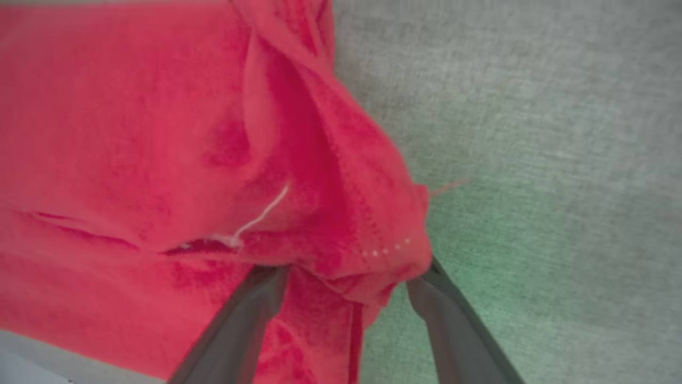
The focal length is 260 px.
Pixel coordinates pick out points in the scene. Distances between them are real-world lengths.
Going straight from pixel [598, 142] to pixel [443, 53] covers 5.3 cm.
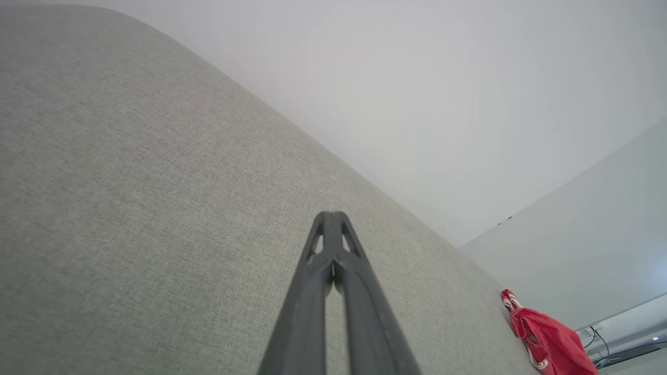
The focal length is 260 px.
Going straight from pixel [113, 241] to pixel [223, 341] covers 9.4 cm.
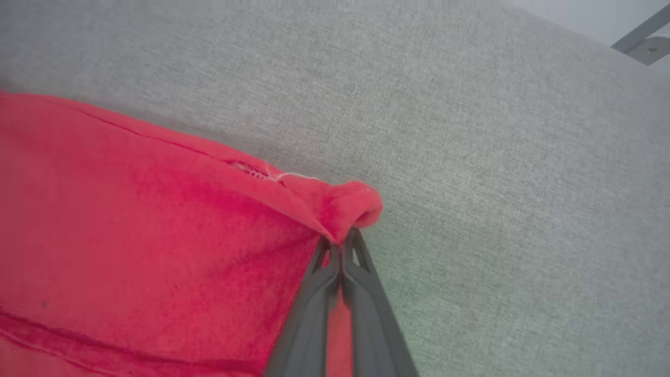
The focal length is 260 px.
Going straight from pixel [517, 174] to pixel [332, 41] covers 14.9 cm.
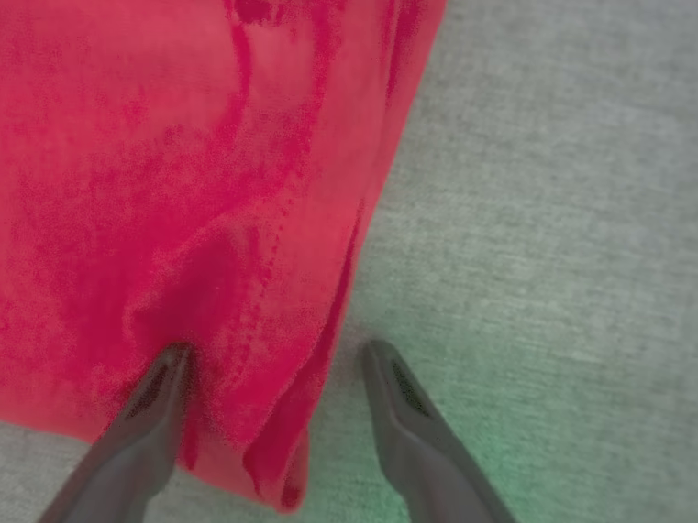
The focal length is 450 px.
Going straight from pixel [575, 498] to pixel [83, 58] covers 14.4 cm.
